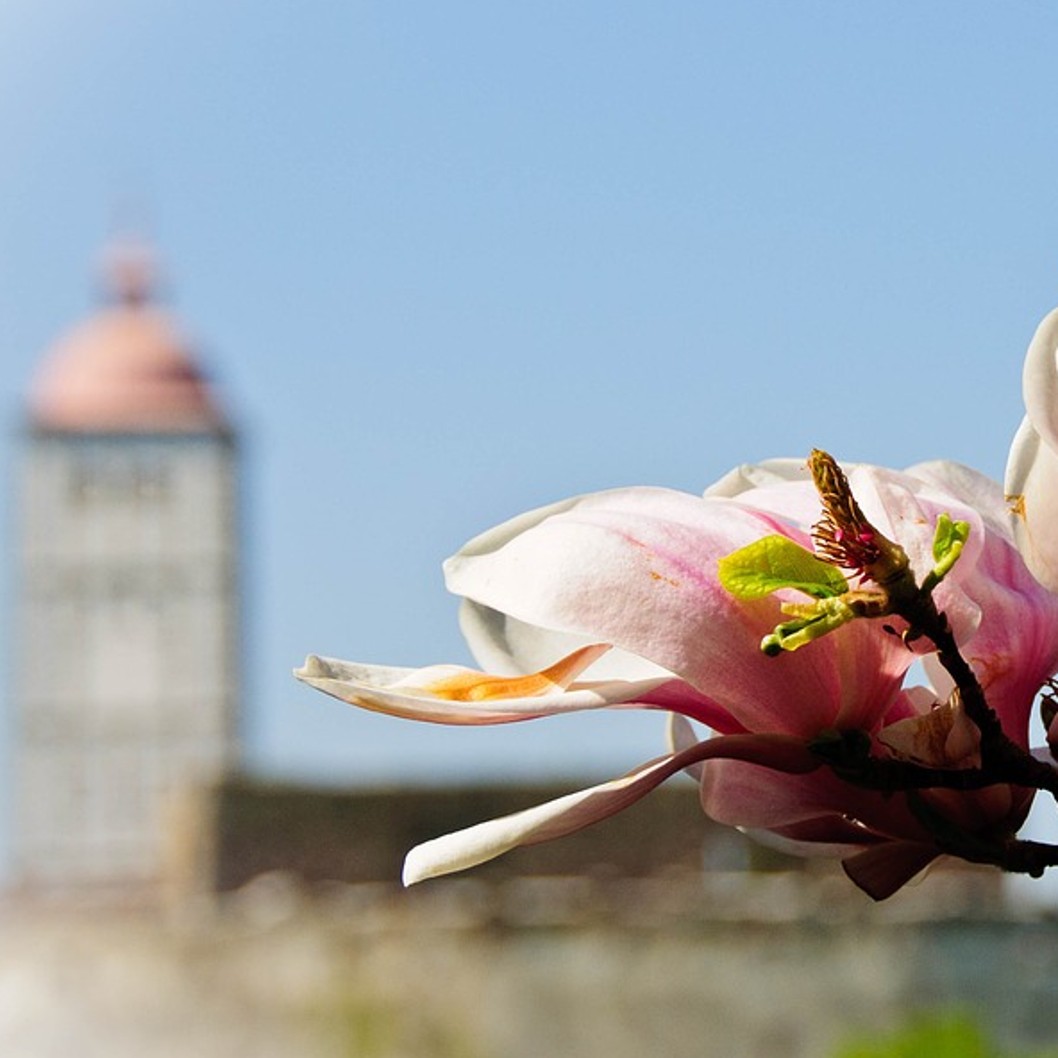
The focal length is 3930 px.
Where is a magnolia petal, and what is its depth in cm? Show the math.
Position in the image: (678, 603)
Edge pixels: (490, 533), (892, 694)
Size in the image = sqrt((892 - 490)^2 + (694 - 533)^2) = 433 px
Actual size: about 8.4 cm
Distance from the camera = focal length * actual size / size in the image = 3930 * 8.4 / 433 = 76.2 cm
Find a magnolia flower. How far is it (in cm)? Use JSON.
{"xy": [717, 676], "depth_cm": 76.5}
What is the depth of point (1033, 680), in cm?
79.9
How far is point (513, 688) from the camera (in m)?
0.774
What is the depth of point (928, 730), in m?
0.787
